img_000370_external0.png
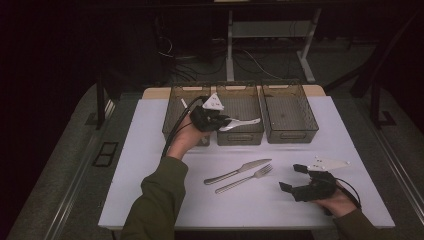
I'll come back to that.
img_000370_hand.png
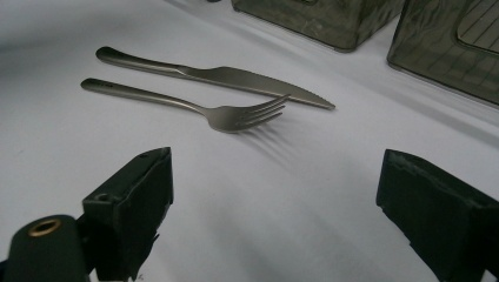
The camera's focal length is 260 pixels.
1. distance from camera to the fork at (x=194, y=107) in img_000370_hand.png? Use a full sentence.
In camera coordinates, the fork at (x=194, y=107) in img_000370_hand.png has a depth of 187mm.
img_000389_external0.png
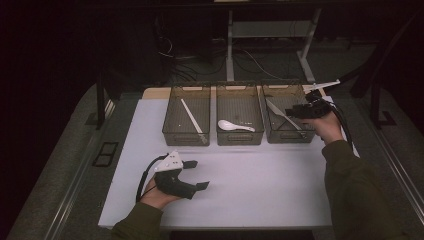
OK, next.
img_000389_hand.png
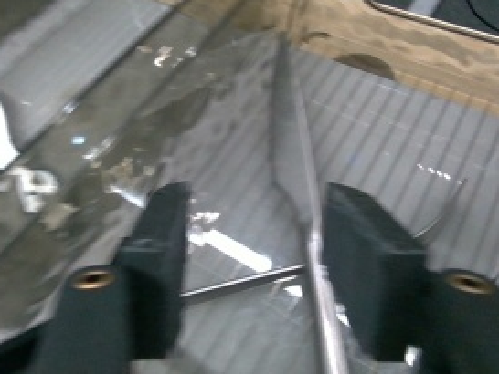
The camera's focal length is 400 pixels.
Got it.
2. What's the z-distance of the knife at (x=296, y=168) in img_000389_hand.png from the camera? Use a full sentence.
The knife at (x=296, y=168) in img_000389_hand.png lies at roughly 223mm from the camera.
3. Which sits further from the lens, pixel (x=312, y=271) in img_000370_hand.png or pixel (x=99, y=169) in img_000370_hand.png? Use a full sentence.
Measured from the camera, the farther of pixel (x=99, y=169) in img_000370_hand.png and pixel (x=312, y=271) in img_000370_hand.png is pixel (x=99, y=169) in img_000370_hand.png.
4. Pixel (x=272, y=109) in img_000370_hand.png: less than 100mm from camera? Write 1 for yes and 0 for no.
0
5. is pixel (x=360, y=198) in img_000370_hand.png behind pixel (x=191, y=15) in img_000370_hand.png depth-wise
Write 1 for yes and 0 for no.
0
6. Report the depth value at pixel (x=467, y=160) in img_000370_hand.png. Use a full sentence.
The range from the camera to pixel (x=467, y=160) in img_000370_hand.png is 135mm.
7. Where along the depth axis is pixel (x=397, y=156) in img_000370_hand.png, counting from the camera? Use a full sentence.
From the lens, pixel (x=397, y=156) in img_000370_hand.png is about 79mm away.
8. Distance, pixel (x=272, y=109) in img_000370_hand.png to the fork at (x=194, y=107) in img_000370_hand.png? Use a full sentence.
The actual distance between pixel (x=272, y=109) in img_000370_hand.png and the fork at (x=194, y=107) in img_000370_hand.png is close to 57mm.
